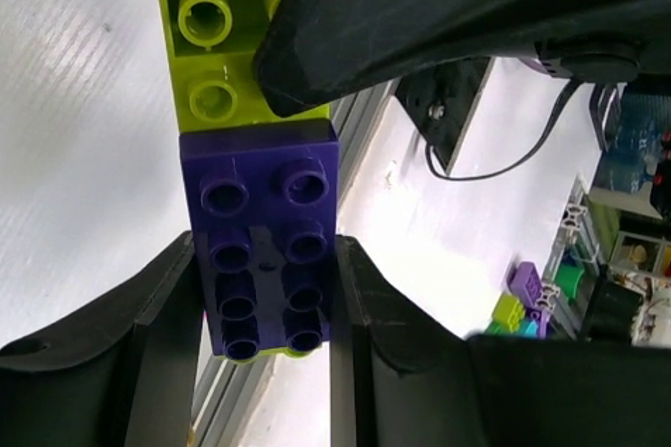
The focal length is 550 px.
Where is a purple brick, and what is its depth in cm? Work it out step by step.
Position in the image: (526, 287)
Edges: (519, 299), (535, 267)
Span in pixels = √((535 − 519)² + (299 − 267)²) = 36 px
True span ≈ 4.1 cm
Distance = focal length × true span ÷ span in pixels = 550 × 4.1 ÷ 36 = 62.6 cm
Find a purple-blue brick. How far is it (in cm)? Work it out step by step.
Position in the image: (260, 183)
Edges: (195, 249), (334, 233)
Span in pixels = √((334 − 195)² + (249 − 233)²) = 140 px
True span ≈ 3.1 cm
Distance = focal length × true span ÷ span in pixels = 550 × 3.1 ÷ 140 = 12.2 cm
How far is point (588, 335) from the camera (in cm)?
89.4
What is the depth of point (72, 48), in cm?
20.2
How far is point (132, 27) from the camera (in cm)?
21.9
